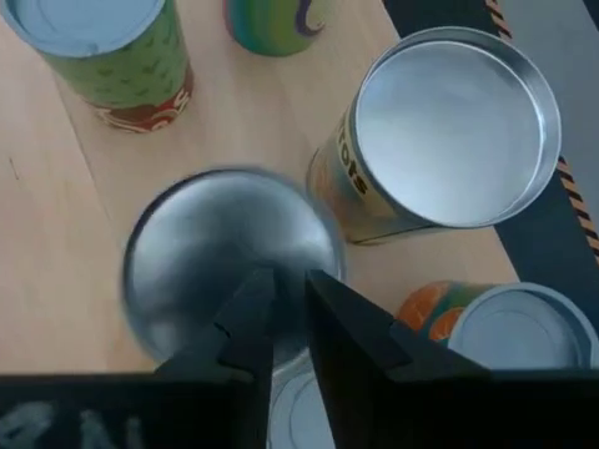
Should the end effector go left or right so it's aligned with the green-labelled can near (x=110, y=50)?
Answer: Left.
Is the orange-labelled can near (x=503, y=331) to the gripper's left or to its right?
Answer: Right.
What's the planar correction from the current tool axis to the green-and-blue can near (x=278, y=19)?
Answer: Right: 0.2 centimetres and up: 8.0 centimetres.
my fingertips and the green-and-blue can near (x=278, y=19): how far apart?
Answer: 14.9 centimetres.
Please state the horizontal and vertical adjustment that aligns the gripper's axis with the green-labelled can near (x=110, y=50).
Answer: Left: 6.2 centimetres and up: 6.3 centimetres.
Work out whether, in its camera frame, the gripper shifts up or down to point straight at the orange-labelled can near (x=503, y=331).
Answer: Down.
